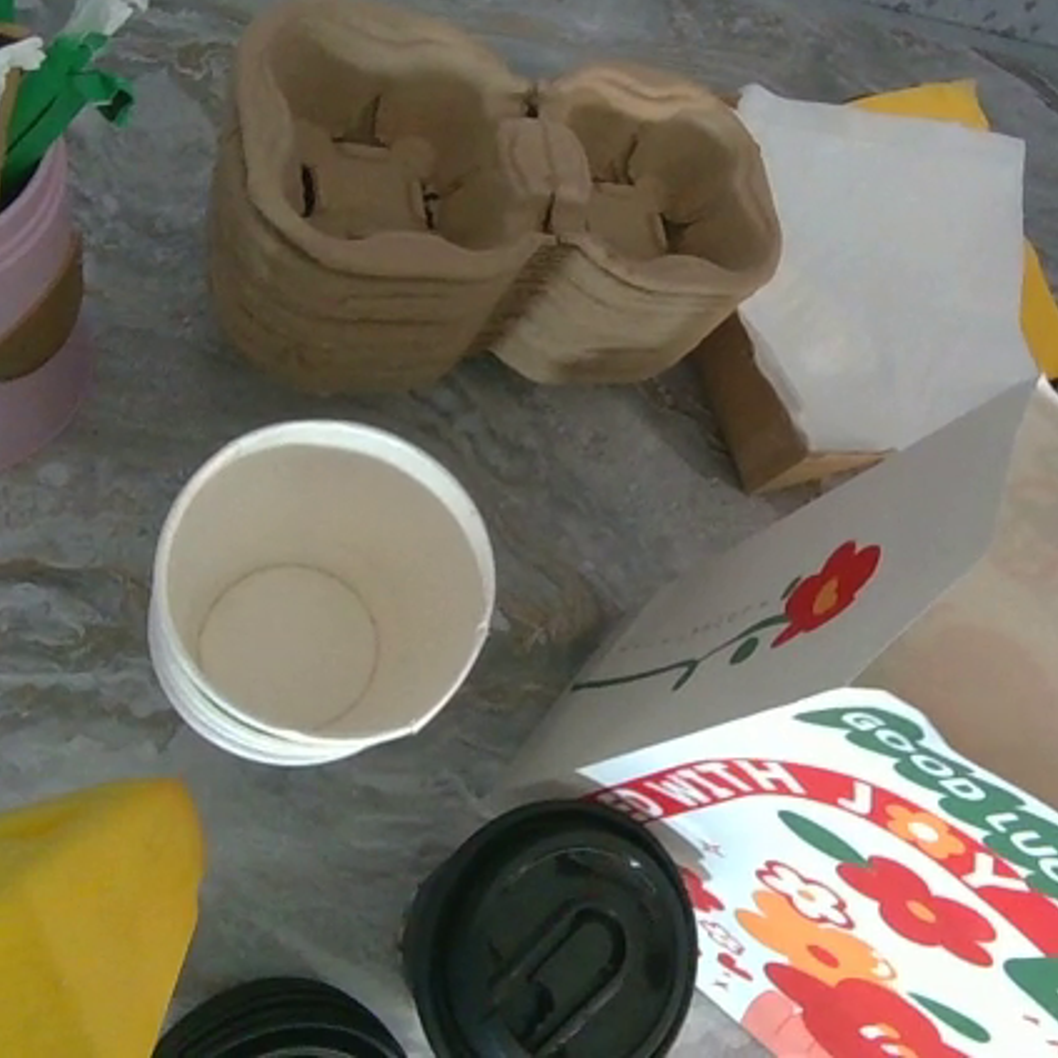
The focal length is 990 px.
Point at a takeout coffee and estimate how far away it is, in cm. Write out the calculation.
Location: (551, 941)
Endpoints: (403, 929), (696, 929)
Size in the image = 696 − 403 = 293 px
Physical size ≈ 8.9 cm
Depth = focal length × physical size / size in the image = 990 × 8.9 / 293 = 30.1 cm
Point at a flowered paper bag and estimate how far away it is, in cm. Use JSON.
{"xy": [984, 861], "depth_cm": 22.5}
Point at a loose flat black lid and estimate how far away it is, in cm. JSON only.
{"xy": [271, 1024], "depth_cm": 29.0}
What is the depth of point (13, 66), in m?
0.21
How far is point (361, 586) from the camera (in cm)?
35.8
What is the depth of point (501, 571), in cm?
44.7
